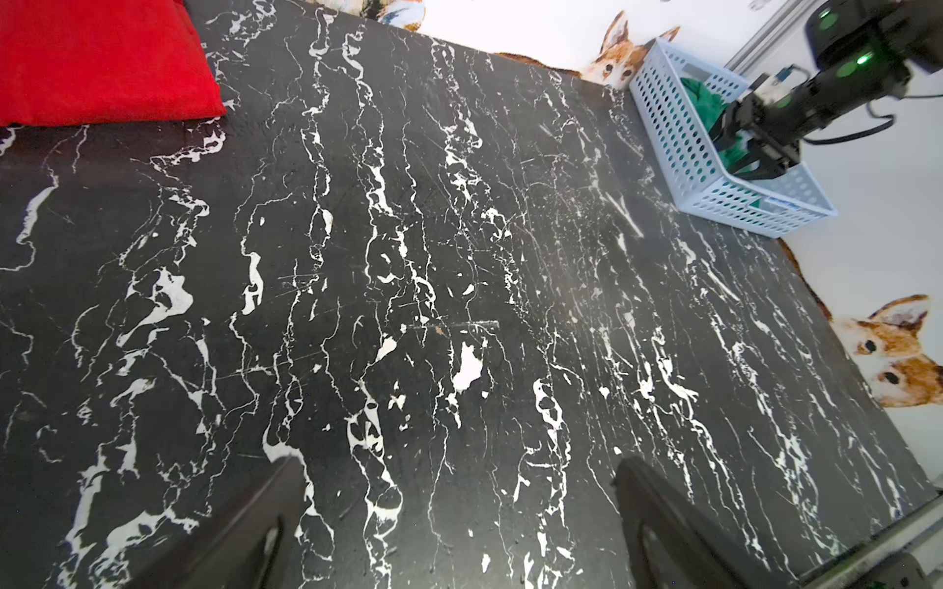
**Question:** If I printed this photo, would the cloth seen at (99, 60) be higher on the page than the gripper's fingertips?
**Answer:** Yes.

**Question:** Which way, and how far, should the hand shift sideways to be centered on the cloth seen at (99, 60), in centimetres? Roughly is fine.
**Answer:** Lining my fingers up with the cloth seen at (99, 60) takes a sideways move of 29 centimetres to the left.

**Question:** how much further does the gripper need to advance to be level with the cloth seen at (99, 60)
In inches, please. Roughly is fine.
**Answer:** The fingertips would draw even with the cloth seen at (99, 60) after a forward move of 10 inches.

